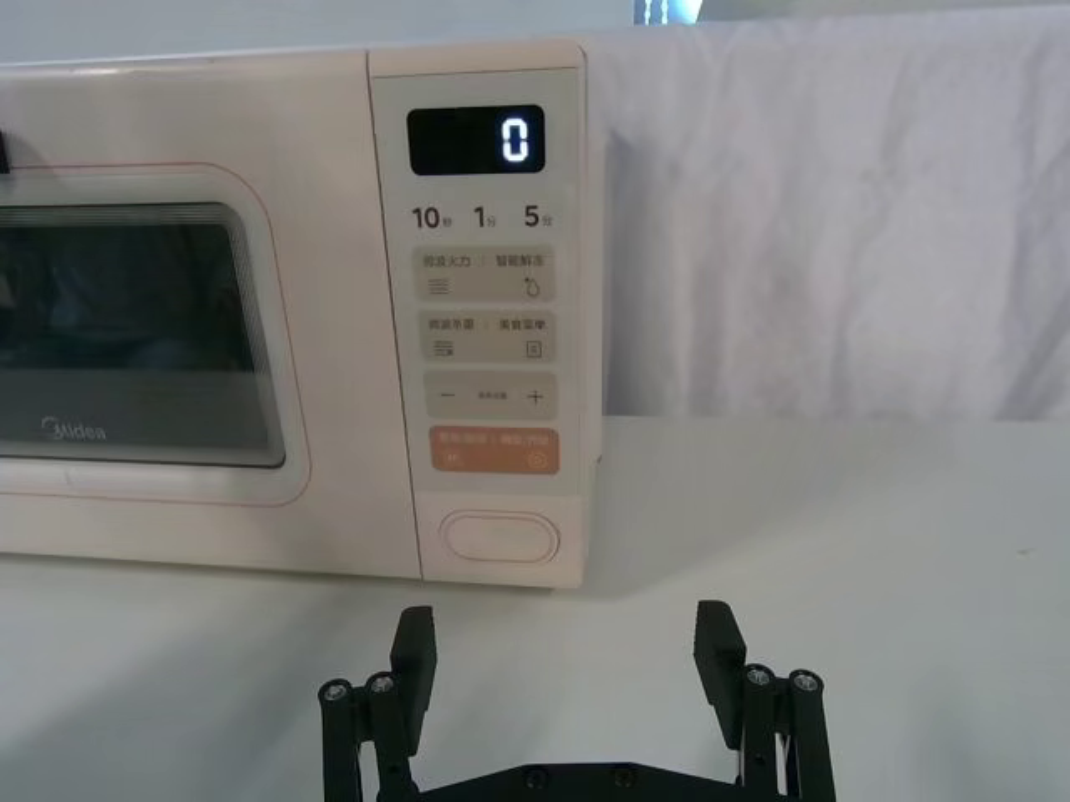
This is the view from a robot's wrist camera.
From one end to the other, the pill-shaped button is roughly 5.7 centimeters.
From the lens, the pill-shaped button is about 31.5 centimeters away.
